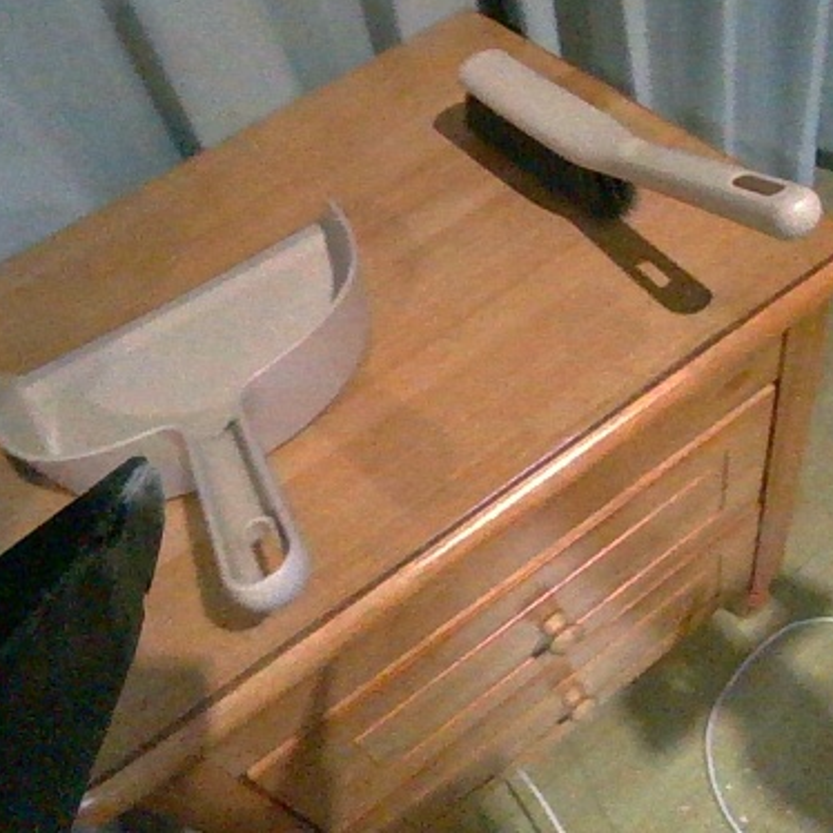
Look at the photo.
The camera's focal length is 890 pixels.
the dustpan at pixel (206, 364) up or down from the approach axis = Down
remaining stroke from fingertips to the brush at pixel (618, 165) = 14.2 inches
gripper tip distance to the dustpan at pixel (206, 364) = 17.3 inches
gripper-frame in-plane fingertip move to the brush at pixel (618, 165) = Right by 3.4 inches, down by 3.8 inches
